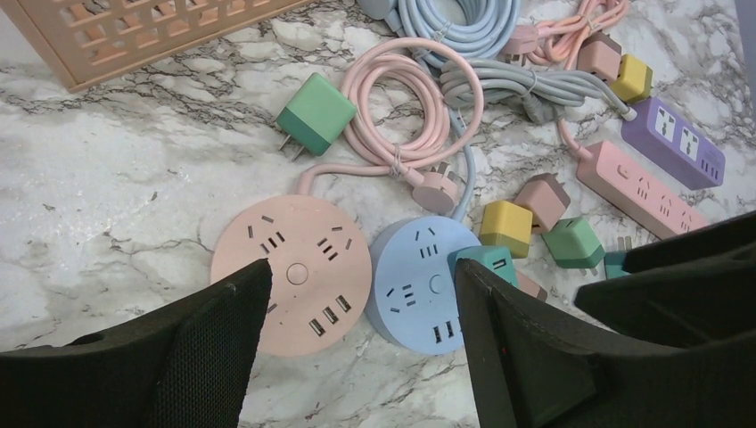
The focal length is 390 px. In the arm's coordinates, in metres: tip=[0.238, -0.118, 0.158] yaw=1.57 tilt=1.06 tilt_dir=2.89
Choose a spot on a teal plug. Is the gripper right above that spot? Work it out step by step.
Teal plug: at (313, 119)
Spot straight below the gripper: (296, 268)
Error right in the image: about 0.008 m
Error up in the image: about 0.103 m
Image right, in the arm's axes = (cos(yaw), sin(yaw)) = (cos(1.57), sin(1.57)) = (0.001, 1.000)
Image up, in the arm's axes = (-sin(yaw), cos(yaw)) = (-1.000, 0.001)
Move = error right * image right + error up * image up = 0.008 * (0.001, 1.000) + 0.103 * (-1.000, 0.001) = (-0.103, 0.008) m
Target = tip + move = (0.238, -0.118) + (-0.103, 0.008) = (0.135, -0.110) m
Distance to move = sqrt((-0.103)^2 + 0.008^2) = 0.103 m
Lined up (within 0.02 m)? 0.103 >= 0.02, so no
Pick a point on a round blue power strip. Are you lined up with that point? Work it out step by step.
Round blue power strip: at (410, 309)
Spot straight below the gripper: (296, 268)
Error right in the image: about 0.086 m
Error up in the image: about -0.030 m
Image right, in the arm's axes = (cos(yaw), sin(yaw)) = (cos(1.57), sin(1.57)) = (0.001, 1.000)
Image up, in the arm's axes = (-sin(yaw), cos(yaw)) = (-1.000, 0.001)
Move = error right * image right + error up * image up = 0.086 * (0.001, 1.000) + (-0.030) * (-1.000, 0.001) = (0.030, 0.086) m
Target = tip + move = (0.238, -0.118) + (0.030, 0.086) = (0.268, -0.032) m
Distance to move = sqrt(0.030^2 + 0.086^2) = 0.091 m
Lined up (within 0.02 m)? 0.091 >= 0.02, so no
